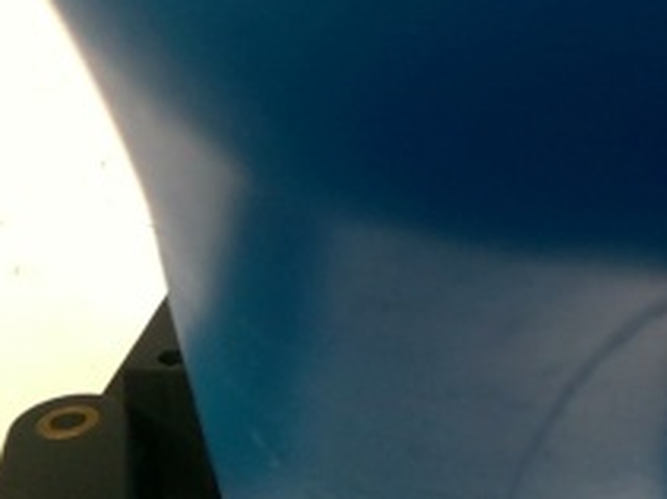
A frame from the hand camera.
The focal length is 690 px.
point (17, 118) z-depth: 0.244 metres
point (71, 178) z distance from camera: 0.226 metres
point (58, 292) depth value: 0.198 metres
